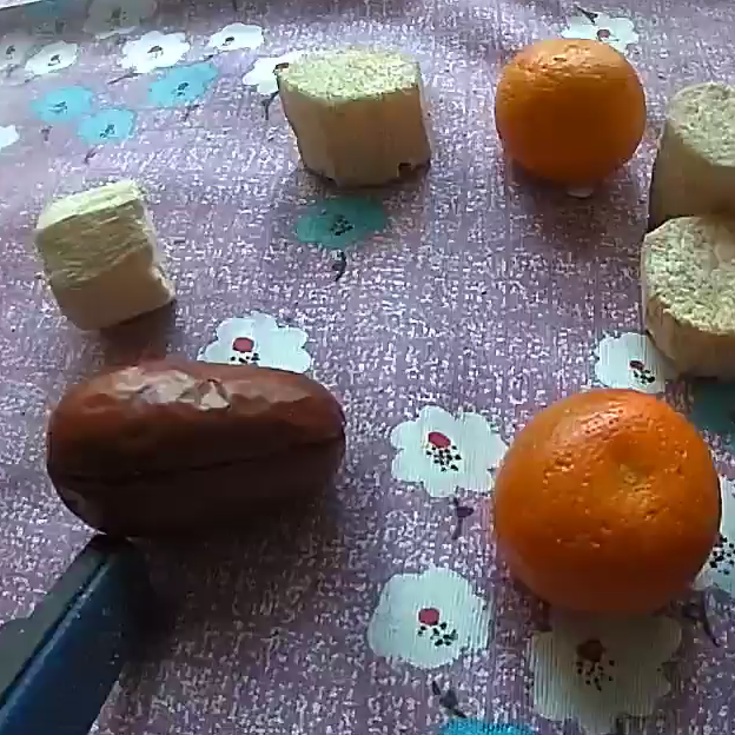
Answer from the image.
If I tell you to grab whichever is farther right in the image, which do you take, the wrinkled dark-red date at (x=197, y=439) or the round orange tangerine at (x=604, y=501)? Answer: The round orange tangerine.
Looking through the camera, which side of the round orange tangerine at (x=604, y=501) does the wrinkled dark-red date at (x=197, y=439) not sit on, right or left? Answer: Right.
